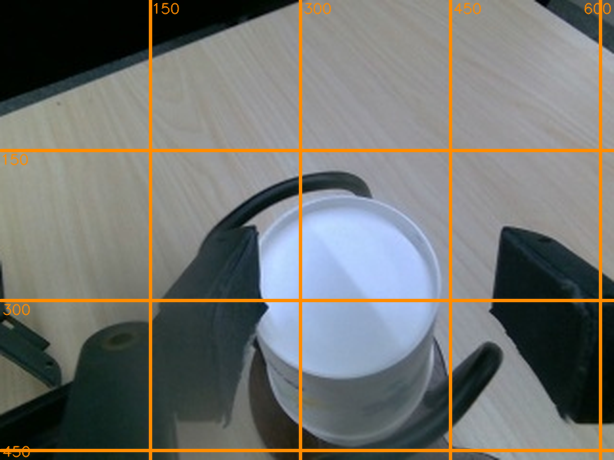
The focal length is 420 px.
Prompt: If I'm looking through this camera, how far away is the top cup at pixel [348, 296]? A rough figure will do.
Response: In camera coordinates, the top cup at pixel [348, 296] has a depth of 12 cm.

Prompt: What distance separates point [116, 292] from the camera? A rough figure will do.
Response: The range from the camera to point [116, 292] is 28 cm.

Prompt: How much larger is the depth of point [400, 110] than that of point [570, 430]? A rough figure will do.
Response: Relative to point [570, 430], point [400, 110] is further back by 12 cm.

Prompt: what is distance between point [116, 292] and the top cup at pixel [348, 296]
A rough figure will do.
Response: The 3D distance between point [116, 292] and the top cup at pixel [348, 296] comes to 21 cm.

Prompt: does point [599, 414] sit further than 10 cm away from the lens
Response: no

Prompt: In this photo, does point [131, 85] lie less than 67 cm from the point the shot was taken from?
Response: yes

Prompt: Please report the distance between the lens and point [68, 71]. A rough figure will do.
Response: Relative to the camera, point [68, 71] sits at a depth of 121 cm.

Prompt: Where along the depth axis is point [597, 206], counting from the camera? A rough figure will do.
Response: In this image, the depth of point [597, 206] is roughly 27 cm.

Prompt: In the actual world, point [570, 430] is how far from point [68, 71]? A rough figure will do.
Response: The segment joining point [570, 430] and point [68, 71] has a length of 140 cm.

